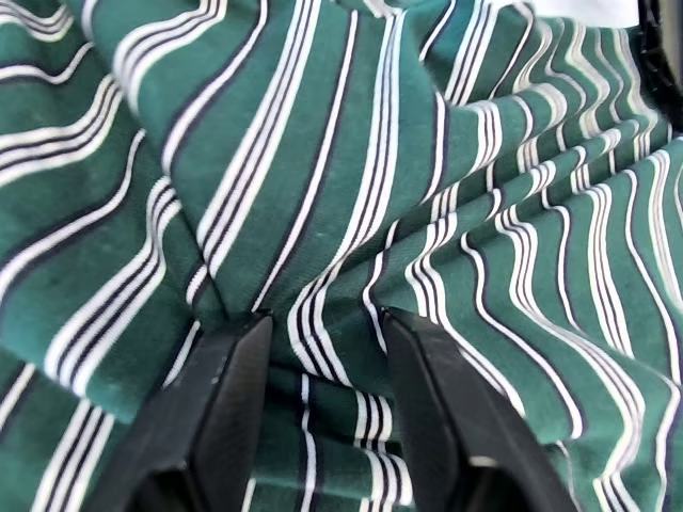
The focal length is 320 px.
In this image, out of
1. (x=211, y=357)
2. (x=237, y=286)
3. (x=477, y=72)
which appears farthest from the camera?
(x=477, y=72)

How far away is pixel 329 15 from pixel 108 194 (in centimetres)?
8.9

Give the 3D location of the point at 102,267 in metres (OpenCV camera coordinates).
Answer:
(-0.059, -0.003, 0.081)

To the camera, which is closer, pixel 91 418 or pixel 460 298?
pixel 91 418

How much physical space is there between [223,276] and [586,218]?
14.6cm

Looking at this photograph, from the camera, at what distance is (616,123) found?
165mm

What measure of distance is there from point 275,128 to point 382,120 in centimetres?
3.5

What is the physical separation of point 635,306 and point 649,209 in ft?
0.18

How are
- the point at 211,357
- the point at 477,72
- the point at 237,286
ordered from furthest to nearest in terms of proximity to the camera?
1. the point at 477,72
2. the point at 237,286
3. the point at 211,357

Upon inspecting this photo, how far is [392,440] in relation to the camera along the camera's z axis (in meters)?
0.10

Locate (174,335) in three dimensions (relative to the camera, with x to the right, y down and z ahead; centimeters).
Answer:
(-4.5, 1.5, 8.8)

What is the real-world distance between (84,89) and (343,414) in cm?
11.9

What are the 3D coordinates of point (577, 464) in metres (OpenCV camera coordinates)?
(0.075, 0.059, 0.102)

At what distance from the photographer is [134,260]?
0.281 feet

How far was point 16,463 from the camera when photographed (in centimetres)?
7.2

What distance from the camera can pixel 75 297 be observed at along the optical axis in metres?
0.08

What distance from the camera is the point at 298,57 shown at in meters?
0.10

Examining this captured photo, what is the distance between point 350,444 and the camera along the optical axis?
9.5 centimetres

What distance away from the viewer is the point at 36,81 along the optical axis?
0.08m

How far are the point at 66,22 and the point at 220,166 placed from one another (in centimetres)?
6.3

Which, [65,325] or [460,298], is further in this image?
[460,298]

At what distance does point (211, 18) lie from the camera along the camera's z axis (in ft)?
0.31

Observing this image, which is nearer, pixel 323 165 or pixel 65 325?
pixel 65 325
